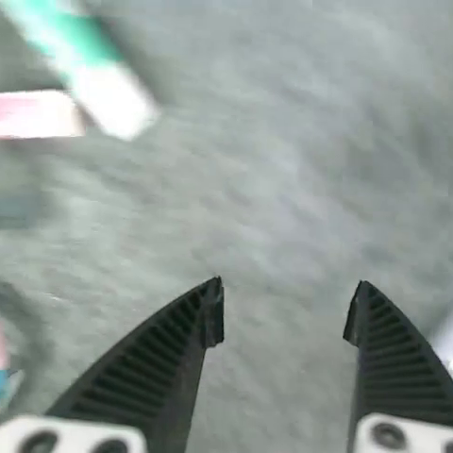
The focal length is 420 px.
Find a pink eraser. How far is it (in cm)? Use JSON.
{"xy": [45, 113], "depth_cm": 17.0}
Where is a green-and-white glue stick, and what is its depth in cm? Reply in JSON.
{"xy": [58, 27], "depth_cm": 16.0}
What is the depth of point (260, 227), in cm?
19.6
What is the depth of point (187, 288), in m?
0.206
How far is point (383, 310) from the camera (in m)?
0.114
